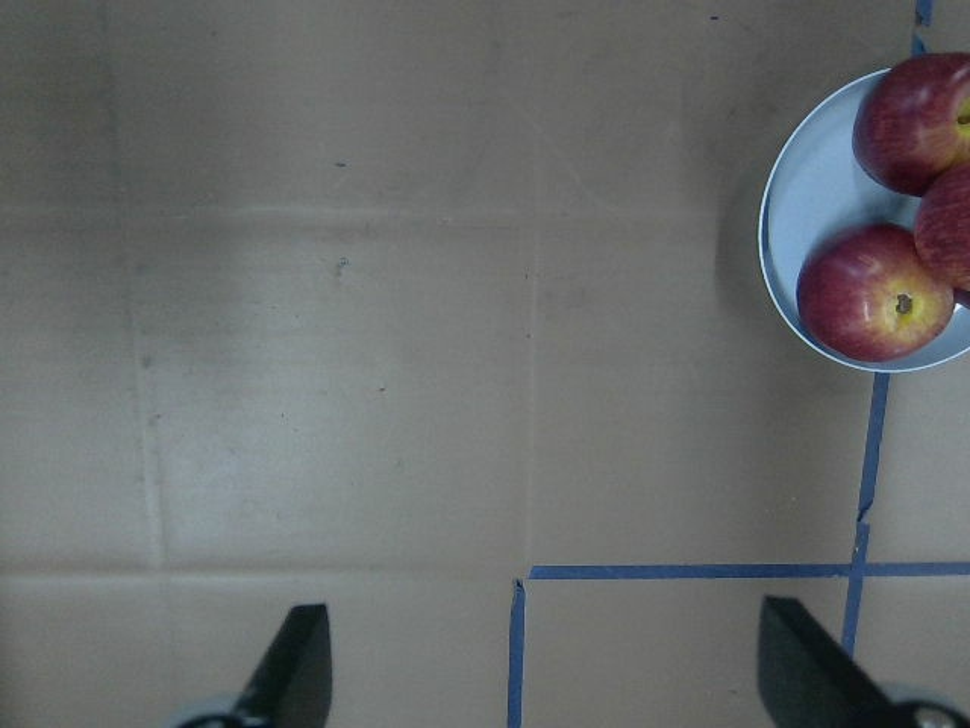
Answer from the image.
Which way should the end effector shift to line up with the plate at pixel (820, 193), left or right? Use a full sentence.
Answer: To grasp the plate at pixel (820, 193), the jaws have to slide right.
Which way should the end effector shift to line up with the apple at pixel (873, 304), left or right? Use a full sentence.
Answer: To grasp the apple at pixel (873, 304), the jaws have to slide right.
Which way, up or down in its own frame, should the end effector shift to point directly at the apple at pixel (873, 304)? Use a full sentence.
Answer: To aim directly at the apple at pixel (873, 304), the end effector must shift, in its own frame, up.
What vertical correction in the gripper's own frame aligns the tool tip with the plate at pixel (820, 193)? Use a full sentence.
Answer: The gripper's vertical error to the plate at pixel (820, 193), expressed in its own frame, is 13.5 cm up.
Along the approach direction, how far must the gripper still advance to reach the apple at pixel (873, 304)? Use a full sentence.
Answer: The approach depth from the fingertips to the apple at pixel (873, 304) is about 23.5 cm.
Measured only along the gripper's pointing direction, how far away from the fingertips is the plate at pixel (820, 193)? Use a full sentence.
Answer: Measured along the approach axis, the fingertips are short of the plate at pixel (820, 193) by 29.0 cm.
